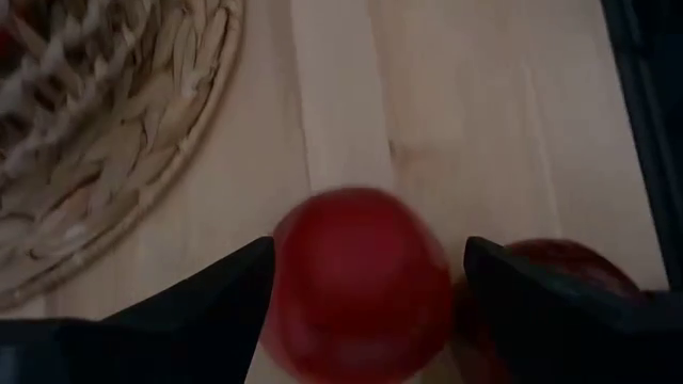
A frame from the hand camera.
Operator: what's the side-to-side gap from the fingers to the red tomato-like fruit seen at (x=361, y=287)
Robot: left by 0.5cm
